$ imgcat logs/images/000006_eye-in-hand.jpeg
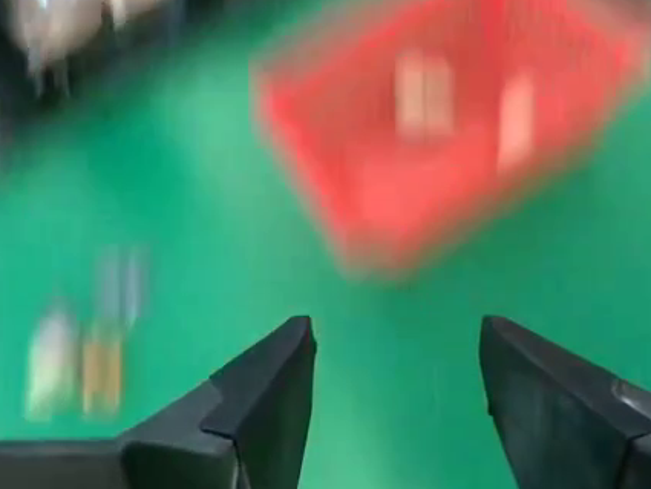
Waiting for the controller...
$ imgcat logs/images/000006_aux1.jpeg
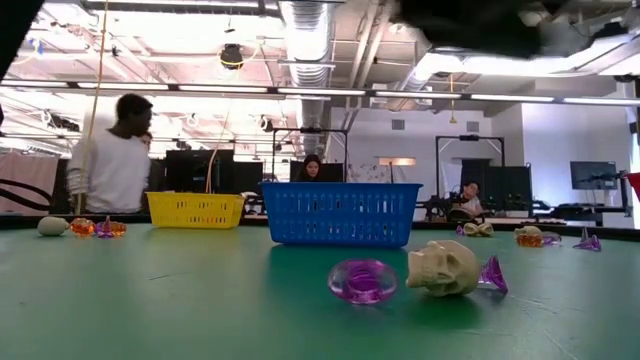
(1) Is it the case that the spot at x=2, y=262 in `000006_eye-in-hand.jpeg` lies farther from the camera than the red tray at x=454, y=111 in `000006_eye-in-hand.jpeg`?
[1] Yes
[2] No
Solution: [1]
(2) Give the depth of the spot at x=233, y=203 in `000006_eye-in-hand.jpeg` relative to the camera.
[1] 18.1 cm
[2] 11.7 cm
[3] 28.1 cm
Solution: [3]
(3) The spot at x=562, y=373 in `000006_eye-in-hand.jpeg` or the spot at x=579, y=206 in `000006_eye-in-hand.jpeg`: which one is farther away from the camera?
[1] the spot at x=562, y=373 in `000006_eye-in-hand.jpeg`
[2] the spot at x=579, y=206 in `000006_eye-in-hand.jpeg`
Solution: [2]
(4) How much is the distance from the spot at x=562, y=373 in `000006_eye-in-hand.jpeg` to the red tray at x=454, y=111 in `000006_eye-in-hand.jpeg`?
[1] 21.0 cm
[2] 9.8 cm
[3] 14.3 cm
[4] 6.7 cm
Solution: [1]
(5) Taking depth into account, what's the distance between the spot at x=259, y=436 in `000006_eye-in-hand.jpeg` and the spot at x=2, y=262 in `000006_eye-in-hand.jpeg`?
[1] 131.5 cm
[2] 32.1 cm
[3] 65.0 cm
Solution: [2]
